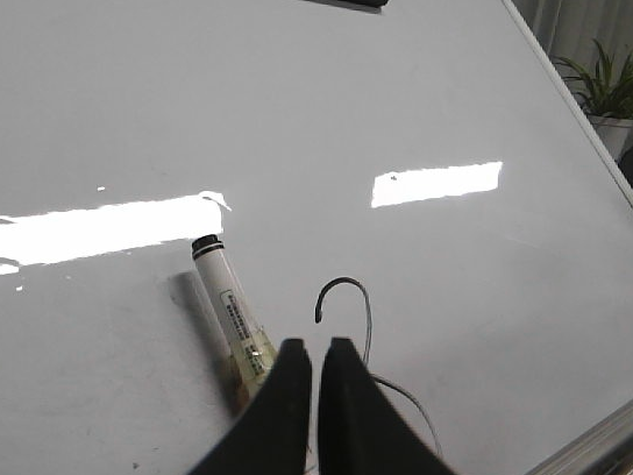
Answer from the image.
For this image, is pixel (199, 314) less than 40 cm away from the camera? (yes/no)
Yes.

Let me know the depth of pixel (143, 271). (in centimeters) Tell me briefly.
The distance between the lens and pixel (143, 271) is 27.4 cm.

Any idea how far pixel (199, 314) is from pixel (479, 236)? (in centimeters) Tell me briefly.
The real-world distance between pixel (199, 314) and pixel (479, 236) is approximately 23.8 cm.

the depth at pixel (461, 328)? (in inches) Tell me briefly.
Relative to the camera, pixel (461, 328) sits at a depth of 14.8 in.

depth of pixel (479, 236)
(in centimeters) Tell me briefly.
The camera is separated from pixel (479, 236) by 43.1 cm.

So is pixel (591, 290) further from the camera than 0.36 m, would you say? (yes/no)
Yes.

